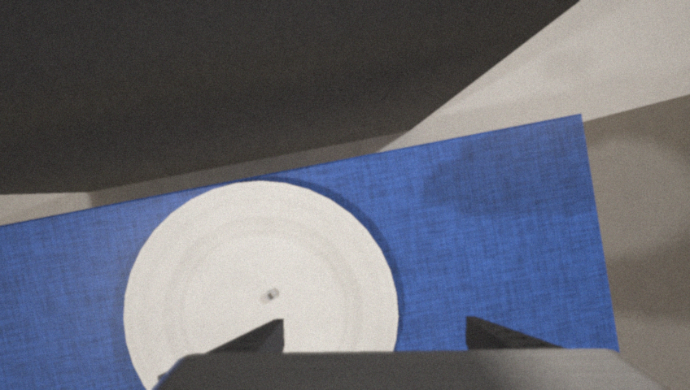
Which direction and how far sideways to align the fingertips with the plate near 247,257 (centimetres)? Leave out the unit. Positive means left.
11.1
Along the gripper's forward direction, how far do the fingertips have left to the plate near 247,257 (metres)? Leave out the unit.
0.164
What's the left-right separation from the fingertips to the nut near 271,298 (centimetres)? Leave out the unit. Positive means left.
8.7
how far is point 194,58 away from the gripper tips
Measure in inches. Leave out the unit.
10.4
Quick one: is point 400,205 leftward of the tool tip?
no
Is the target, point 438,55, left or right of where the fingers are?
right
